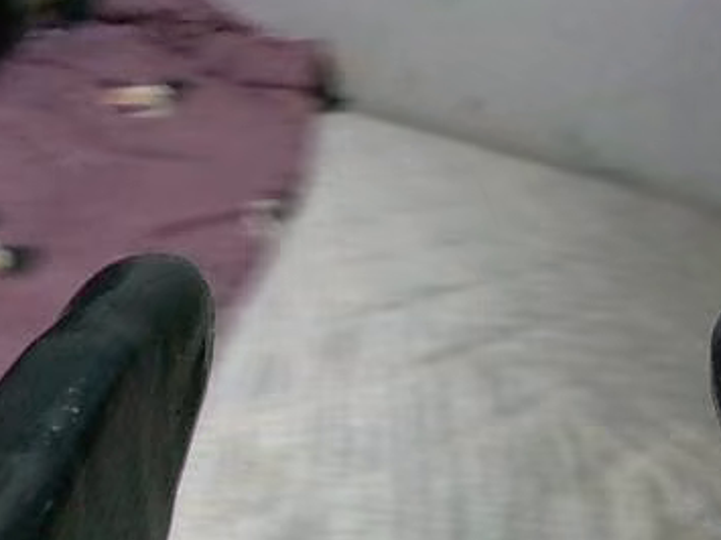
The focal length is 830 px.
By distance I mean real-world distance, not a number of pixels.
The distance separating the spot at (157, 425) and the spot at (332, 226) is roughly 96.6 centimeters.
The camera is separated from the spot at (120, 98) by 113.9 centimeters.
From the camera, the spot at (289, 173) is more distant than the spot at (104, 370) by 100.8 centimeters.
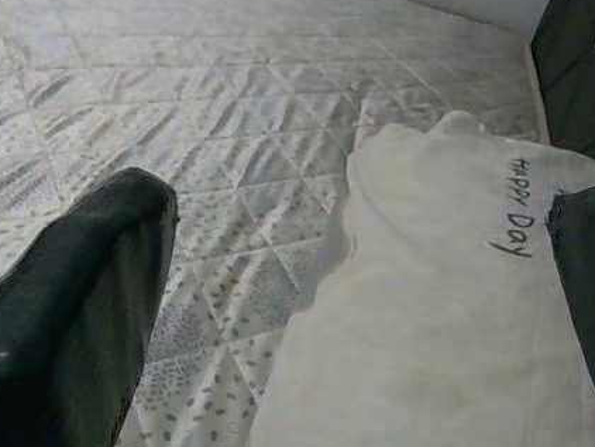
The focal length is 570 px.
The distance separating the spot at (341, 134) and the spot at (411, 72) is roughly 28.6 centimeters.
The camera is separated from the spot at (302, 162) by 77.4 centimeters.
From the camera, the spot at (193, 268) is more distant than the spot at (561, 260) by 50.2 centimeters.
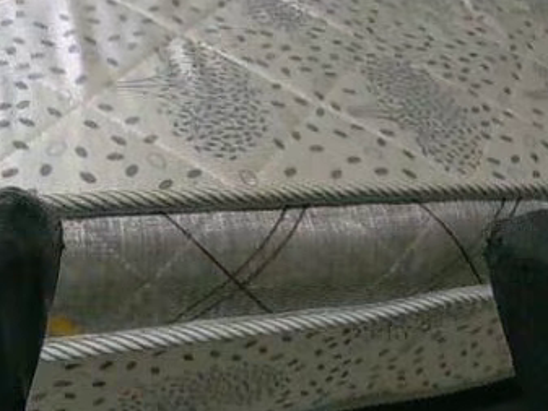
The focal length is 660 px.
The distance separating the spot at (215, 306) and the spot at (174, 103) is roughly 11.8 centimeters.
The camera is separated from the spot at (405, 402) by 53.4 centimeters.
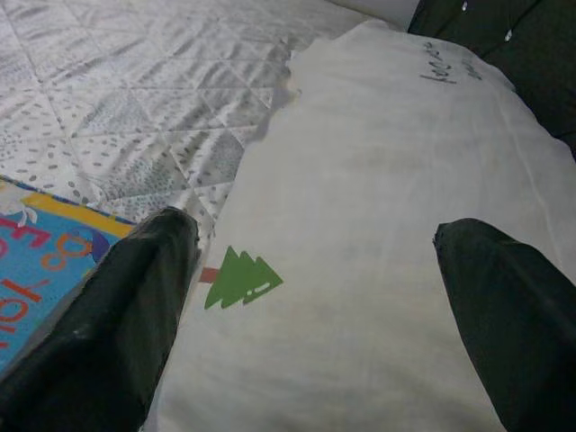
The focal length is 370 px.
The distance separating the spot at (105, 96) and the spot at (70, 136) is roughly 9.8 centimeters.
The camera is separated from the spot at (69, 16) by 61.2 centimeters.
